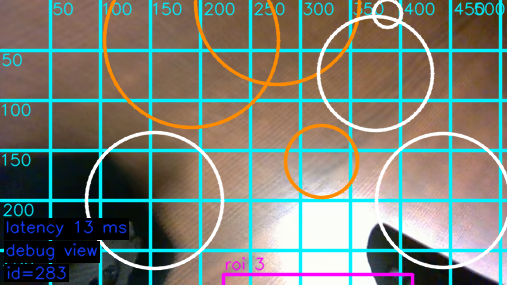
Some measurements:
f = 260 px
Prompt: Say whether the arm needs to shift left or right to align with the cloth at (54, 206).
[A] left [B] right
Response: [A] left

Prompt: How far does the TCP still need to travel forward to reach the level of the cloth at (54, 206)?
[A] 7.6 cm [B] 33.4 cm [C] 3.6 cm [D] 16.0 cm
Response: [C] 3.6 cm

